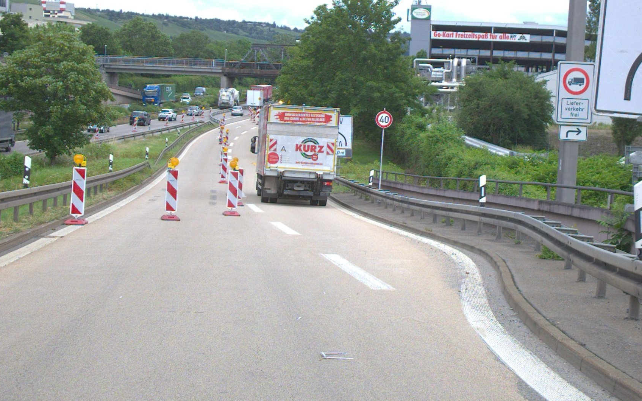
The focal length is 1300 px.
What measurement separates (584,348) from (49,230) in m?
15.7

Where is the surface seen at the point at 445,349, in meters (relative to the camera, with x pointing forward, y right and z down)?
(11.06, 1.06, 1.26)

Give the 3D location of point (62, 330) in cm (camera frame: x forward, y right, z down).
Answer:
(1152, -229, 114)

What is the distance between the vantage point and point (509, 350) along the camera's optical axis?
1109 cm

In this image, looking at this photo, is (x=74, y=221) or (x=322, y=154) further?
(x=322, y=154)

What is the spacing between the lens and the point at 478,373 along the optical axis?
32.0 feet

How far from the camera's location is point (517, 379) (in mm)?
9581

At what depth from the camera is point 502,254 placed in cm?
2129

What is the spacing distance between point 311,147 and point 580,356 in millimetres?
34798

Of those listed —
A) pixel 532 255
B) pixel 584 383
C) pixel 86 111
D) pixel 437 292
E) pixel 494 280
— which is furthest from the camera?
pixel 86 111

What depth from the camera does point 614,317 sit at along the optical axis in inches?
496

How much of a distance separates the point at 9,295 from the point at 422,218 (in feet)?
75.1

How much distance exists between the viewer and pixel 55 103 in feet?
231

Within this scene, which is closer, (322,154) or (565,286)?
(565,286)

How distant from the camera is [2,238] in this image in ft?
66.9

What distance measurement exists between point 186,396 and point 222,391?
1.04 ft

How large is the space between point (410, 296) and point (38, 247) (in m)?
8.00

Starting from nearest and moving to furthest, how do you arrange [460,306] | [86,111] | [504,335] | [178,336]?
1. [178,336]
2. [504,335]
3. [460,306]
4. [86,111]

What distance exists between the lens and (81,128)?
70301 mm

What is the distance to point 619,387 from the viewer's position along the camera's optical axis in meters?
8.87

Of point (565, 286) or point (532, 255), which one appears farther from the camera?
point (532, 255)

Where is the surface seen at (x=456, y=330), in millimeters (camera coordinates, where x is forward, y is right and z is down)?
(12394, 1295, 1228)

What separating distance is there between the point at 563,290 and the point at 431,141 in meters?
61.6
